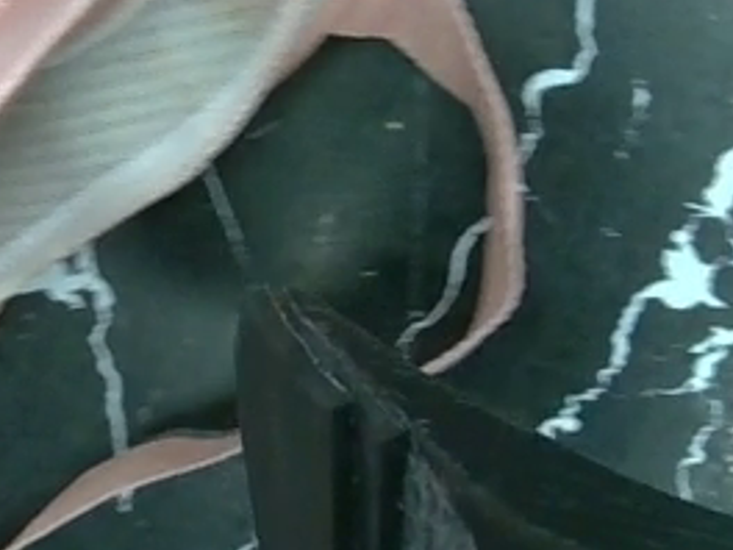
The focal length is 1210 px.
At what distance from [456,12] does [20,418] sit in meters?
0.112

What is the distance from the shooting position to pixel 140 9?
18.5 cm

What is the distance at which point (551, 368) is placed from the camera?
8.24 inches

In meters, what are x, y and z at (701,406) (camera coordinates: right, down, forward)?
(0.049, 0.020, 0.207)

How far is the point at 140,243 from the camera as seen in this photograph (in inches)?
8.52

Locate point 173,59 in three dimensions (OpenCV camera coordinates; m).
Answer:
(-0.030, -0.034, 0.188)

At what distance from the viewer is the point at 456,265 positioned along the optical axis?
0.682 ft

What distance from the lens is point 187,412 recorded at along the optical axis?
222 mm

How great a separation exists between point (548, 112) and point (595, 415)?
0.161 ft

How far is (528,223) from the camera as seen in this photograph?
20.4 cm

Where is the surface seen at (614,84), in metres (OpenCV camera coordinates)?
(0.036, -0.029, 0.197)

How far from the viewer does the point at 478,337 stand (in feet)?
0.690

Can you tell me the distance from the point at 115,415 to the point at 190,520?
24 millimetres

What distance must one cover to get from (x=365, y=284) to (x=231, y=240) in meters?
0.024

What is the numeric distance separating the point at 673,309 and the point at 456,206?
0.116 feet

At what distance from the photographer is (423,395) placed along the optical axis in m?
0.111

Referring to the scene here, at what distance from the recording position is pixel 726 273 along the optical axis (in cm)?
20.1
